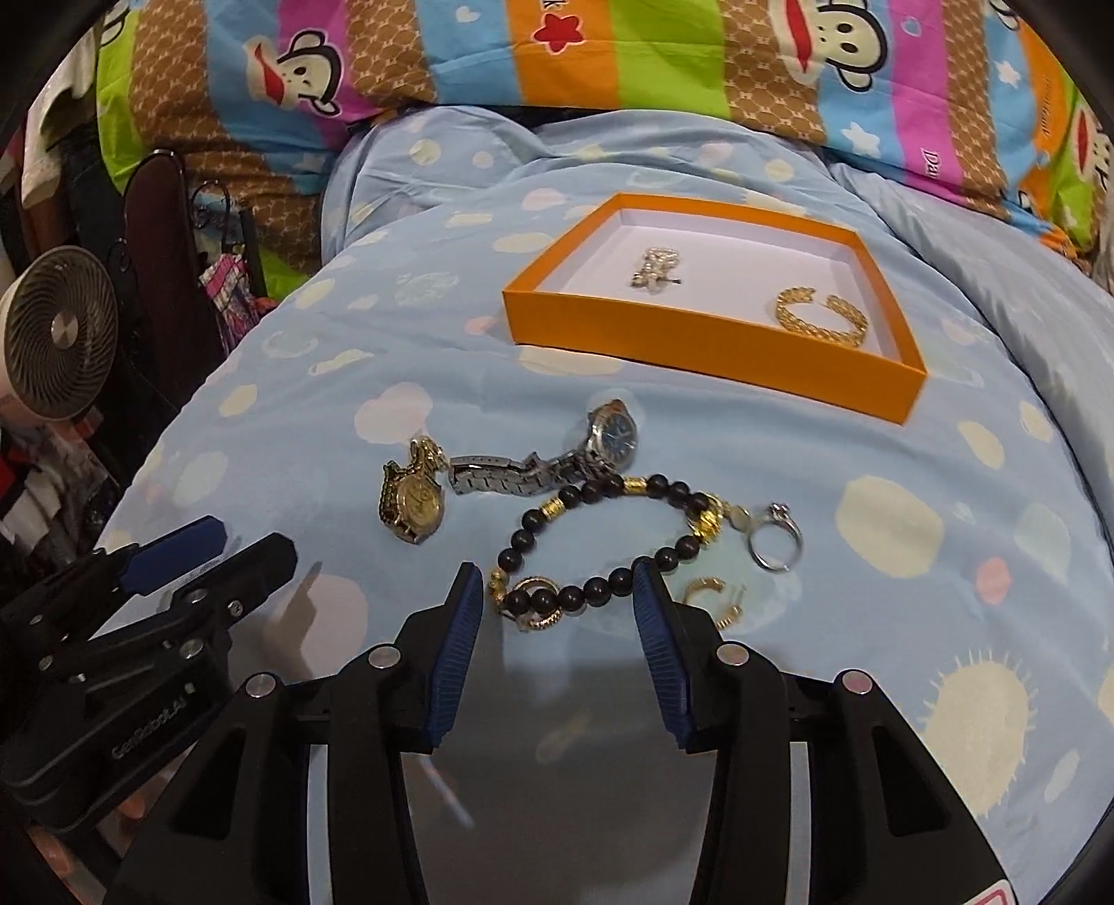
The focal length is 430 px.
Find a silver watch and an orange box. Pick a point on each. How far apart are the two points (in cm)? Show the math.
Silver watch: pixel (609, 447), depth: about 15.5 cm
Orange box: pixel (779, 249), depth: about 27.9 cm
Gap in the image plane: about 22.9 cm
Depth gap = 27.9 - 15.5 = 12.4 cm
Straight-line distance = sqrt(gap in the image plane^2 + depth gap^2) = sqrt(22.9^2 + 12.4^2) = 26.0 cm
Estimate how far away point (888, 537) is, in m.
0.12
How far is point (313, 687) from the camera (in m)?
0.07
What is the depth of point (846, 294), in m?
0.23
